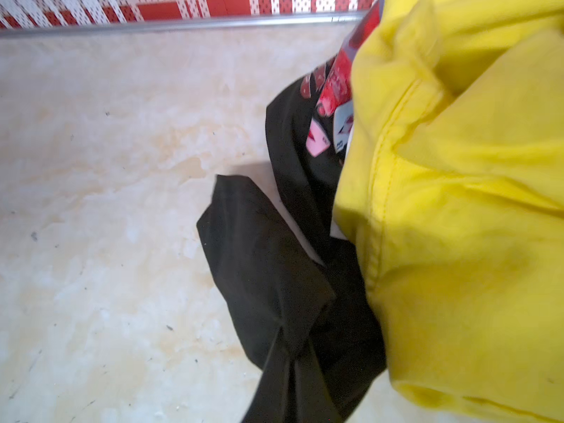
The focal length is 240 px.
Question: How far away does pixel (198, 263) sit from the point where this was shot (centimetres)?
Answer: Looks like 21.7 centimetres.

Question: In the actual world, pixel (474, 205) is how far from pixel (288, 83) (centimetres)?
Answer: Around 23.0 centimetres, point to point.

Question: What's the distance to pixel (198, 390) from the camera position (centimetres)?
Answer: Around 18.6 centimetres.

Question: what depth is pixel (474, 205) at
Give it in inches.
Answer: It's 3.9 inches away.

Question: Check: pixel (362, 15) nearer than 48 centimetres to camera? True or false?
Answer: true

